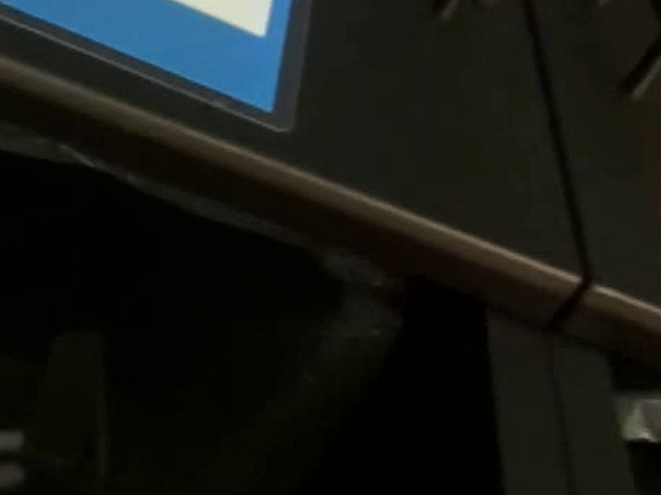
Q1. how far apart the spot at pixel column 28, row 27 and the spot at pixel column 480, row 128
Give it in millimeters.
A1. 145 millimeters

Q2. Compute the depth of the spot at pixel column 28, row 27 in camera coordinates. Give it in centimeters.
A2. 27.6 centimeters

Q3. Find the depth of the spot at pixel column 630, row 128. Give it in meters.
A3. 0.384 meters

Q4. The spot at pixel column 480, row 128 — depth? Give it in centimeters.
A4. 34.0 centimeters

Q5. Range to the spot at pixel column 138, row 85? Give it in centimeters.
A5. 27.8 centimeters

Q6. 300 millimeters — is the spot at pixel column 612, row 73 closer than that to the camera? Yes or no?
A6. No

